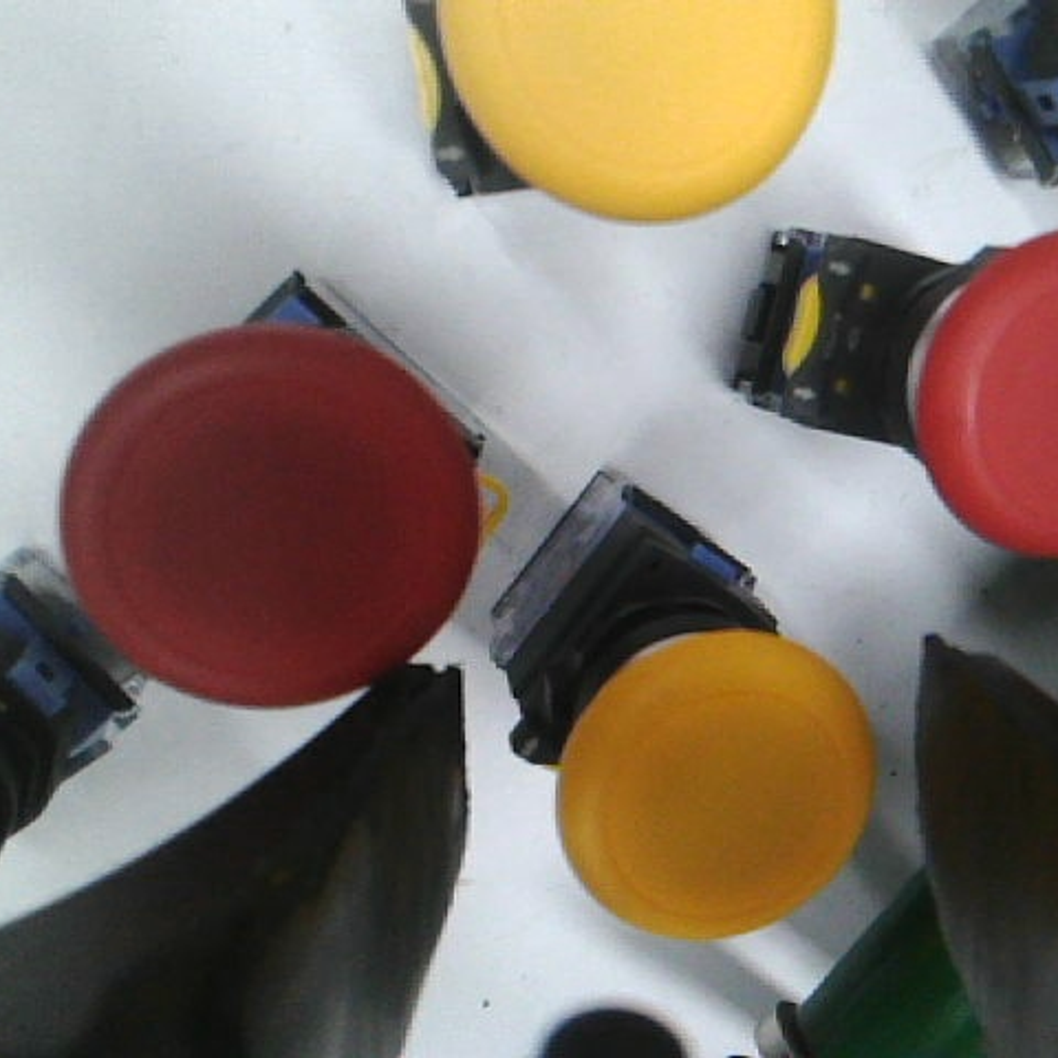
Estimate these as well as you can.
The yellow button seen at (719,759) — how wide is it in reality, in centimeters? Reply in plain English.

To fit around the yellow button seen at (719,759), the fingers should spread 3.7cm.

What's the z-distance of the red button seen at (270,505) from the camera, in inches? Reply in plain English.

From where the picture was taken, the red button seen at (270,505) is about 4.1in away.

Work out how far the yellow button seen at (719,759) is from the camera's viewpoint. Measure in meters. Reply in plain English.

The yellow button seen at (719,759) is at a depth of 0.123m.

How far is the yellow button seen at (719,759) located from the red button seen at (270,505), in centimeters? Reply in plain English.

The distance of the yellow button seen at (719,759) from the red button seen at (270,505) is about 5.6cm.

